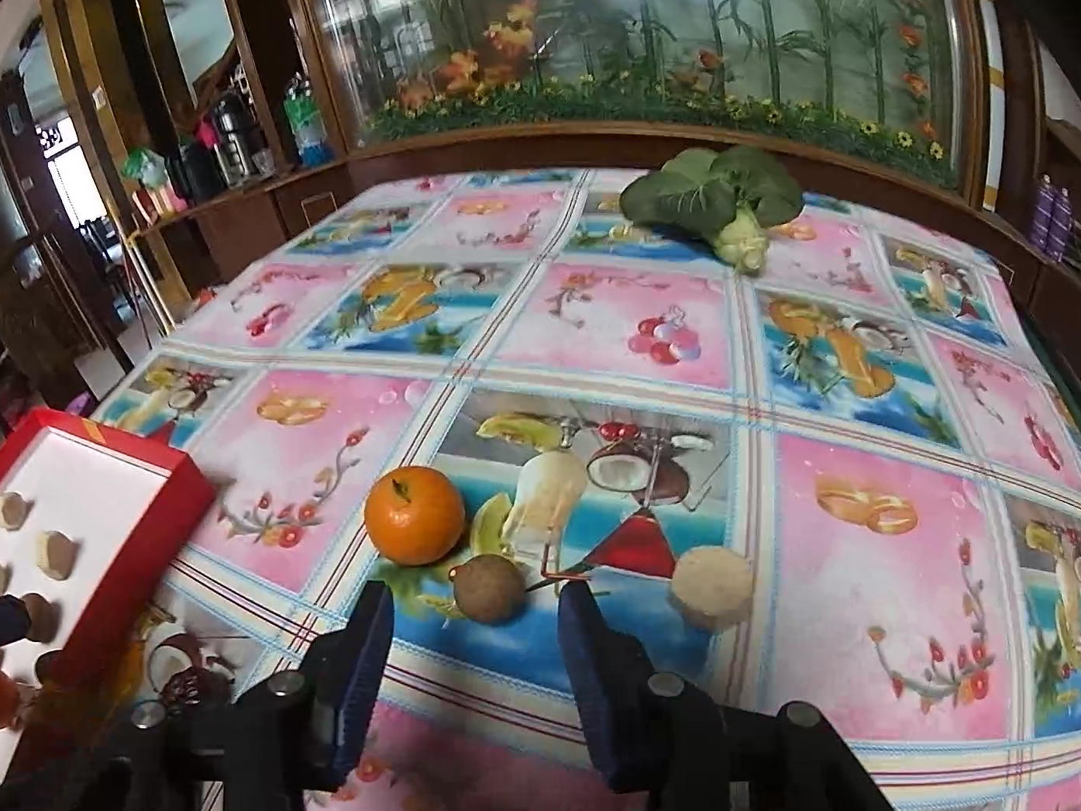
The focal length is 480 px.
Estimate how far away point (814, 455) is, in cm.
16.5
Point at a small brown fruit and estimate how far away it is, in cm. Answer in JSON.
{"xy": [488, 589], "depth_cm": 13.8}
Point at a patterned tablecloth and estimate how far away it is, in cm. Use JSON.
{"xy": [864, 584], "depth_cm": 12.5}
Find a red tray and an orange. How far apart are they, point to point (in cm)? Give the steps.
Red tray: pixel (92, 508), depth ≈ 21.6 cm
Orange: pixel (413, 515), depth ≈ 15.2 cm
Gap across the image ≈ 20.7 cm
Depth gap = 21.6 - 15.2 = 6.4 cm
Total distance = sqrt(gap across the image^2 + depth gap^2) = sqrt(20.7^2 + 6.4^2) = 21.7 cm
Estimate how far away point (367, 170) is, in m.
1.164
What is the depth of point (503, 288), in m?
0.298
